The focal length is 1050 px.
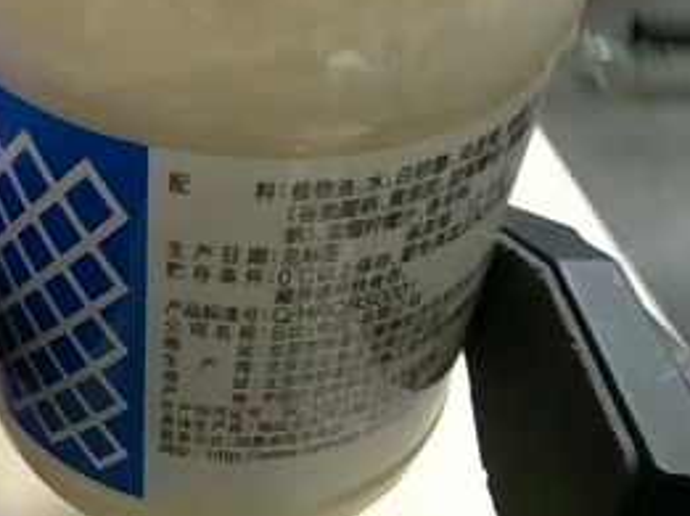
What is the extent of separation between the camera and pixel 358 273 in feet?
0.264

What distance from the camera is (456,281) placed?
0.090 m

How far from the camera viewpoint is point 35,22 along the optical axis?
0.068 metres

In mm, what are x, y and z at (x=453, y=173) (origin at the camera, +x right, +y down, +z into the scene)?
(8, -6, 79)

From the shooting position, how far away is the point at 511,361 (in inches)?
3.96

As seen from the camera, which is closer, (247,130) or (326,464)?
(247,130)

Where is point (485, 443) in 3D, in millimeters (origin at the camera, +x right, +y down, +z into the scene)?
(14, 19, 110)

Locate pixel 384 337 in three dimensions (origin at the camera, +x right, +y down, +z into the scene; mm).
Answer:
(3, 6, 88)

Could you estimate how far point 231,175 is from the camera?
72mm

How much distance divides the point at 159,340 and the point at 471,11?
35 mm

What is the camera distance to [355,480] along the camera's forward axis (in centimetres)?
10.5

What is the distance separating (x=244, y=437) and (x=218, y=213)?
26mm

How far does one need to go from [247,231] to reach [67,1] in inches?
0.82

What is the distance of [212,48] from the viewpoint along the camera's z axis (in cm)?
6.7

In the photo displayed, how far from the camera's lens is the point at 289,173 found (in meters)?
0.072

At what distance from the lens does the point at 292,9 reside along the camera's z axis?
2.62 inches

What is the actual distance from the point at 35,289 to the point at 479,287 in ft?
0.134
